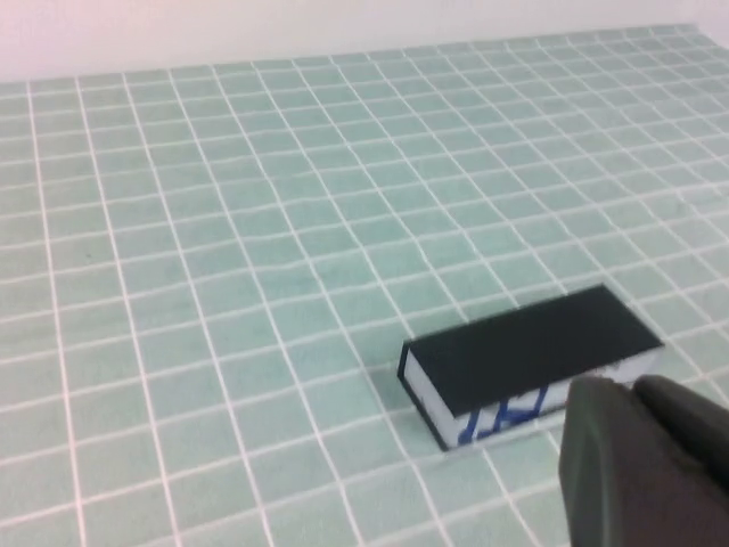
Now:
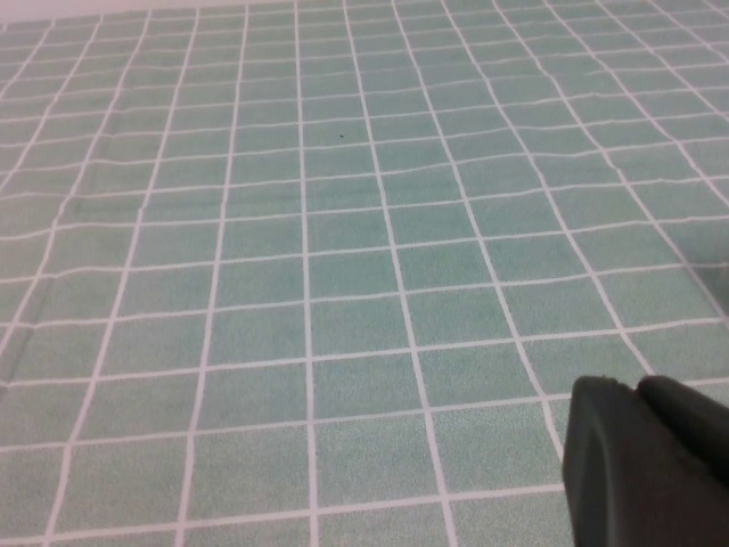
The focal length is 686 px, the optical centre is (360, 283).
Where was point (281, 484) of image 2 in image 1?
out of view
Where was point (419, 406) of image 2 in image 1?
[171, 532]
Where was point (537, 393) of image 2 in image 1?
[256, 504]
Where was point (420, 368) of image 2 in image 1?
[171, 495]
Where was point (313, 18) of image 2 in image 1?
[48, 104]
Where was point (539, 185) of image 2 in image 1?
[260, 300]
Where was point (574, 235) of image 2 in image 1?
[287, 348]
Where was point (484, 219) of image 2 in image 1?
[219, 339]
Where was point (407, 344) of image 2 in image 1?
[159, 474]
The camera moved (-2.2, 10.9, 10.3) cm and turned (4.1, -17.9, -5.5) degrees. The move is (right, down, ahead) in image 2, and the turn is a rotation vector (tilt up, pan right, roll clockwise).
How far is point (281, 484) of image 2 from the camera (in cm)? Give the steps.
Same point in image 1: out of view, so can't triangulate
Depth: about 25.9 cm
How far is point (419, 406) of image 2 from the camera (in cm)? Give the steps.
Same point in image 1: (171, 532)
Lens distortion: small
With the camera's turn undone = (171, 532) rotated by (-4.1, 17.9, 5.5) degrees = (363, 569)
Disparity in y = 569 - 406 = 163 px
Pixels from centre = 569 - 283 = 286 px
Depth = (focal length * move down - pixels from centre * move ahead) / disparity = (686 * 10.9 - 286 * 10.3) / 163 = (7477.4 - 2945.8) / 163 = 4531.6 / 163 = 27.8 cm
